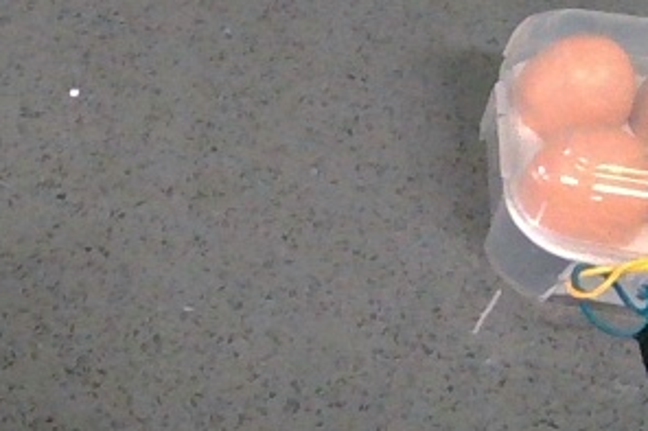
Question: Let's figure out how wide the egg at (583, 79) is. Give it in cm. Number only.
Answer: 4.4

